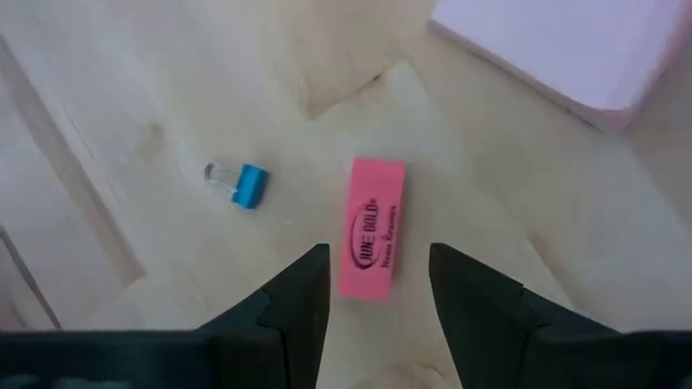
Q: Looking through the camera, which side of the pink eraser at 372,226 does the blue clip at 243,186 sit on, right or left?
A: left
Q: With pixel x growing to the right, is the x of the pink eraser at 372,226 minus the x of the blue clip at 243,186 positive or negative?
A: positive
